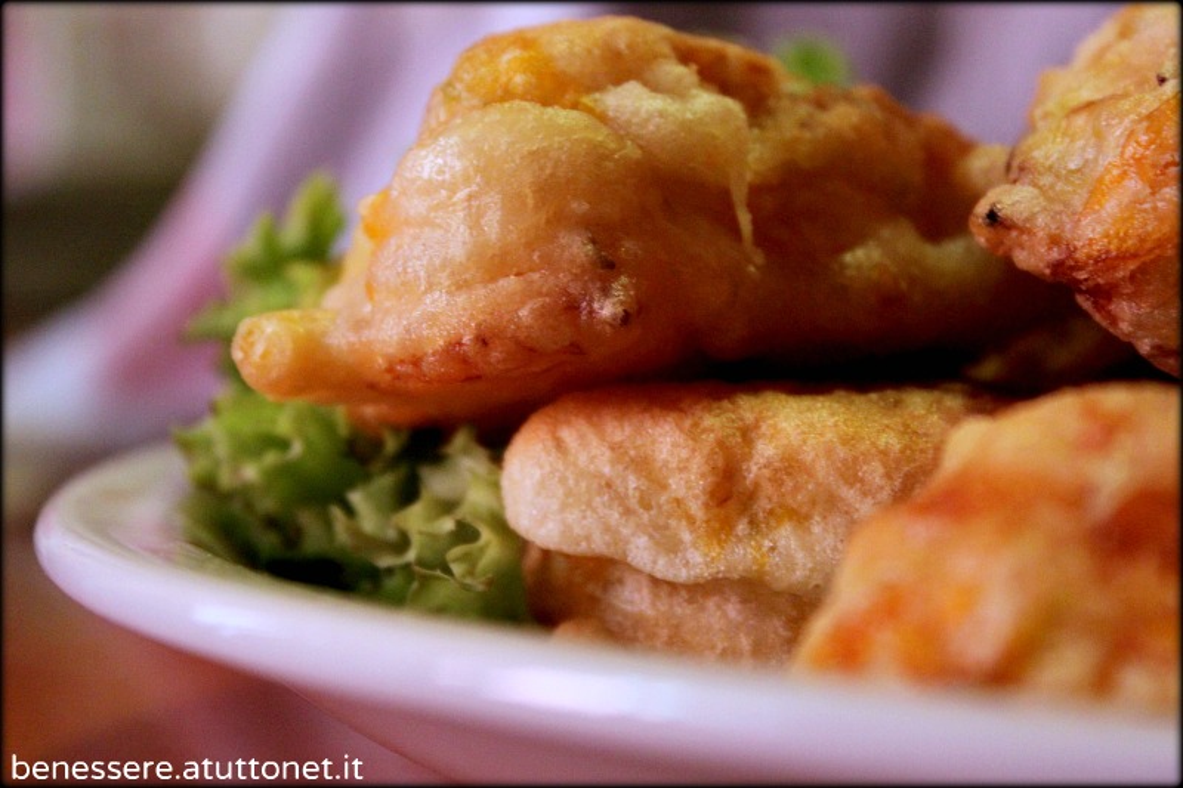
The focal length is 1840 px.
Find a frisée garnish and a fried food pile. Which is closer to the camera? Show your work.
Frisée garnish: pixel (337, 466), depth ≈ 19.9 cm
Fried food pile: pixel (642, 231), depth ≈ 15.5 cm
Depths: 15.5 < 19.9
Answer: fried food pile
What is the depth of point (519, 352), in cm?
15.3
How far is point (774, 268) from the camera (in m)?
0.166
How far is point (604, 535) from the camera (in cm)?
14.8
